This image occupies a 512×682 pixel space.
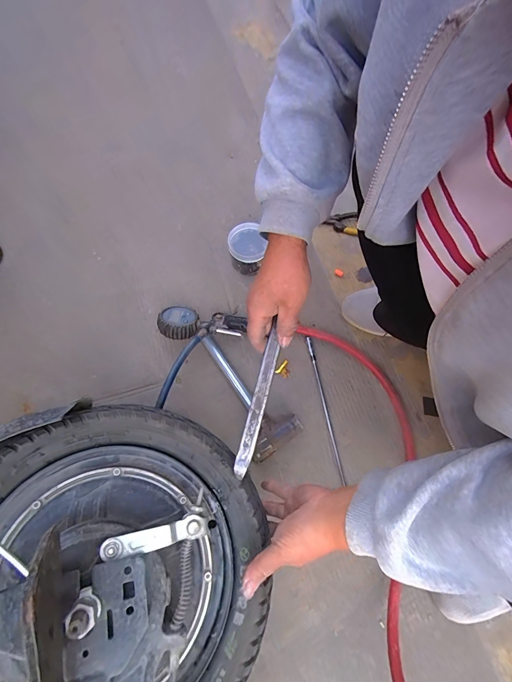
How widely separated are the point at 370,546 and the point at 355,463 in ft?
0.847

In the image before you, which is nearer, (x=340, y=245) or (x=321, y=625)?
(x=321, y=625)

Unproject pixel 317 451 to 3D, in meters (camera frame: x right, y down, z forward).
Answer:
(0.104, 0.187, 0.549)

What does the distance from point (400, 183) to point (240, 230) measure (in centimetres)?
48.4

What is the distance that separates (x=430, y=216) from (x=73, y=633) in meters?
0.408

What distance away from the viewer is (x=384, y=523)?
27.0cm

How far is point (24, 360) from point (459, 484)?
684mm

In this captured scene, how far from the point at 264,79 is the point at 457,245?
3.632 feet

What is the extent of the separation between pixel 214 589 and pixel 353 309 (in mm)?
485

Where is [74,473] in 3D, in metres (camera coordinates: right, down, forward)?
(-0.205, 0.150, 0.368)

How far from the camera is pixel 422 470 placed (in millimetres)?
284

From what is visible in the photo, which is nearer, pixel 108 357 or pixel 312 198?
pixel 312 198

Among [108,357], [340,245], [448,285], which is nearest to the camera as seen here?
[448,285]

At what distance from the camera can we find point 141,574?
28.8 centimetres

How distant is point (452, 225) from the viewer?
0.225 m

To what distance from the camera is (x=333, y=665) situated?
1.478 feet

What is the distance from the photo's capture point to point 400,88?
198mm

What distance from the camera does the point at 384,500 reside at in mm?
284

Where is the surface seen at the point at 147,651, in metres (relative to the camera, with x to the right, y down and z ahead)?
(-0.094, 0.271, 0.283)

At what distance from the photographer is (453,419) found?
0.345 meters

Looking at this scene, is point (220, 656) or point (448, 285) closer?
point (448, 285)

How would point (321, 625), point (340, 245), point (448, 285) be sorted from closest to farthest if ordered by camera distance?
point (448, 285), point (321, 625), point (340, 245)

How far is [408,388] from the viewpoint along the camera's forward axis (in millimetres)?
583
